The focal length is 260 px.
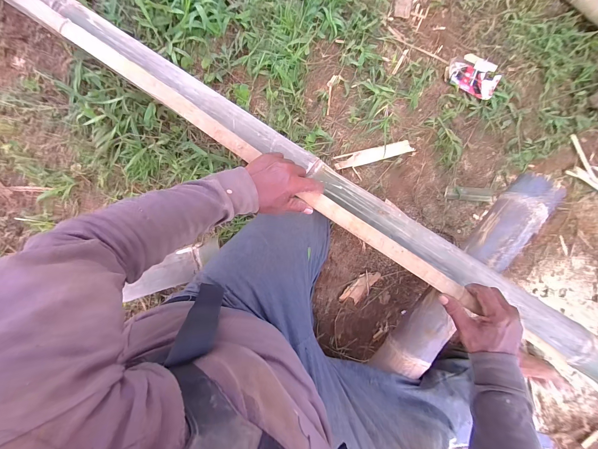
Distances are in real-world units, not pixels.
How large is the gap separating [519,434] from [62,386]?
19.79 inches

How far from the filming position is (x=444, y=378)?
599 mm

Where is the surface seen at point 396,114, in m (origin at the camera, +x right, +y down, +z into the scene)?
(0.265, -0.297, 0.709)

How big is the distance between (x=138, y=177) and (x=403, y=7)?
0.845 metres

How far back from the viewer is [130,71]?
46.2 centimetres

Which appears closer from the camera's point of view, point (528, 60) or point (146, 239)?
point (146, 239)

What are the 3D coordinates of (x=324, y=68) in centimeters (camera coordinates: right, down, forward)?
(6.8, -41.8, 70.3)

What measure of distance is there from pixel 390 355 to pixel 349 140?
535mm

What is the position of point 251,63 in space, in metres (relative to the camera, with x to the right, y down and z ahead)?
(-0.121, -0.408, 0.663)

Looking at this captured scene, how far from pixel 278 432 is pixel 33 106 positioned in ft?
2.884

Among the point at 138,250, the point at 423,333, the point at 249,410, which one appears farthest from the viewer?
the point at 423,333

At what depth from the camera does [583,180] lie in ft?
2.586

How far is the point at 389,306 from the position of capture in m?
0.710

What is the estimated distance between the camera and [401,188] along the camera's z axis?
71.3cm

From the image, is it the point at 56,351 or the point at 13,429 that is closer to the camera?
the point at 13,429

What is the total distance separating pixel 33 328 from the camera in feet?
0.498

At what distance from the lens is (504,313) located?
0.399 meters

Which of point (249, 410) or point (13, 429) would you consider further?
point (249, 410)

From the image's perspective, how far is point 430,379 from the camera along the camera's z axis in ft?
1.942

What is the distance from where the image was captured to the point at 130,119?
0.646 meters

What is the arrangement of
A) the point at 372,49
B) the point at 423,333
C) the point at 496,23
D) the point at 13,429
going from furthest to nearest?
the point at 496,23
the point at 372,49
the point at 423,333
the point at 13,429

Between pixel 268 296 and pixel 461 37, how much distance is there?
2.871 feet

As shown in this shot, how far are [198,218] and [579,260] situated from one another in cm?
106.1
